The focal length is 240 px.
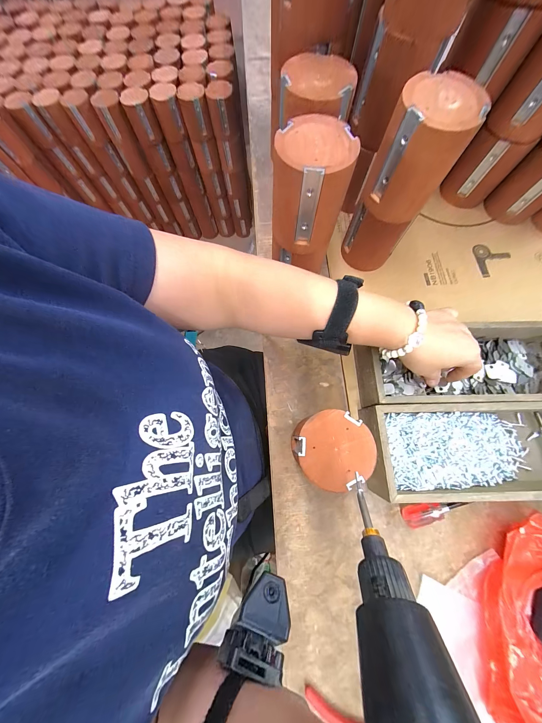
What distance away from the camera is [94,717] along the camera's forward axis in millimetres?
102

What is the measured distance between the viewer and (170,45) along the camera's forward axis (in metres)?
0.573

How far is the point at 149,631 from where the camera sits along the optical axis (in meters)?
0.127

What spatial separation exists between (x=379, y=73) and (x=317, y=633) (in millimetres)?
626

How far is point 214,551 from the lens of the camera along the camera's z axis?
0.564 feet

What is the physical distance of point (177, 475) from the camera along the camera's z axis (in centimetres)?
14.9

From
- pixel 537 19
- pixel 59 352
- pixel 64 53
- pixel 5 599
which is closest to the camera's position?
pixel 5 599

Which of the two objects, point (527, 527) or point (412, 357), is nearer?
point (412, 357)

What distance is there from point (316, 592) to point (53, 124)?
48.17 inches

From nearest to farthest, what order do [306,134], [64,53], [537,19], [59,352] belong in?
[59,352] → [306,134] → [537,19] → [64,53]

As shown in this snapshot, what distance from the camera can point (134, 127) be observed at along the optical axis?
0.653 meters

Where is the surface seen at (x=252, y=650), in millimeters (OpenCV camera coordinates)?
(-12, 184, 150)

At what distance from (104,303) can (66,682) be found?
173 millimetres

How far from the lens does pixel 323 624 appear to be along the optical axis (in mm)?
273

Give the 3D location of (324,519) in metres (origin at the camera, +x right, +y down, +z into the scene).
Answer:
(0.069, 0.203, 0.304)

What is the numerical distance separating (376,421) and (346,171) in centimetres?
25.2

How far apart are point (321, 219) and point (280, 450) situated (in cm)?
29.0

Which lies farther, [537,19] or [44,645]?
[537,19]

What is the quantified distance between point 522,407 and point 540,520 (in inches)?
5.15

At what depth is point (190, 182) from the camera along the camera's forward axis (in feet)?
2.611

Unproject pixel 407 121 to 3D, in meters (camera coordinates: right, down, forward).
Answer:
(0.127, -0.223, 0.219)

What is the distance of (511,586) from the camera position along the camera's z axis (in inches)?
9.99

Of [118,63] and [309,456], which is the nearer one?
[309,456]
